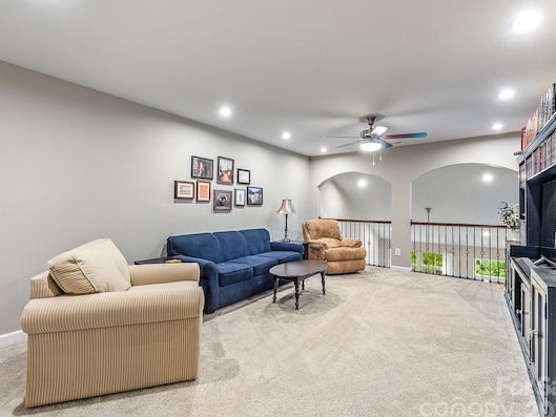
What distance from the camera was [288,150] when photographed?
654 cm

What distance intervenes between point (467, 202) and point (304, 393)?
7844 mm

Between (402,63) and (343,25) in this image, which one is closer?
(343,25)

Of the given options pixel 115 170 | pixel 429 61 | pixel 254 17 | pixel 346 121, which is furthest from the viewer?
pixel 346 121

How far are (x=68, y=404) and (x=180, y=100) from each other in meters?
3.11

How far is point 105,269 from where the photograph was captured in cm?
217

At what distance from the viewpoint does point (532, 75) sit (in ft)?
9.63

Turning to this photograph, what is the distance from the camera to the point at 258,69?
2.82 meters

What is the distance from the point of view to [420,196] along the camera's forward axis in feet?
27.8

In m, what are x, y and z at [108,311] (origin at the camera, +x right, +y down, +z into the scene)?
(-1.09, 0.66, 1.87)

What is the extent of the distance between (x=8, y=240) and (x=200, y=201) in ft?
7.55

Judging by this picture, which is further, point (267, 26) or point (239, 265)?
point (239, 265)

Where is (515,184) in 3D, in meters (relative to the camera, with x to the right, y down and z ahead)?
(5.46, -0.55, 7.07)

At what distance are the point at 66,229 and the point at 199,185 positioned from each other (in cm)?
186

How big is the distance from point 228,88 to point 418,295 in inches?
147

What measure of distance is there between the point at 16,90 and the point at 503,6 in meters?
3.93

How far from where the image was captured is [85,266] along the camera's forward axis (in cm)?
198

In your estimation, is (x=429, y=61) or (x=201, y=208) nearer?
(x=429, y=61)

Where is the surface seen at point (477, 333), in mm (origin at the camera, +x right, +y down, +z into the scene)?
(1982, 1246, 3013)

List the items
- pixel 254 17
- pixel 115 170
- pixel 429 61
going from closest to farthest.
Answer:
1. pixel 254 17
2. pixel 429 61
3. pixel 115 170

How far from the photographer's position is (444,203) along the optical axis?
8378 millimetres

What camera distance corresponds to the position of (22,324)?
170cm

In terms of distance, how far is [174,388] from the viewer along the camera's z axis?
79.5 inches
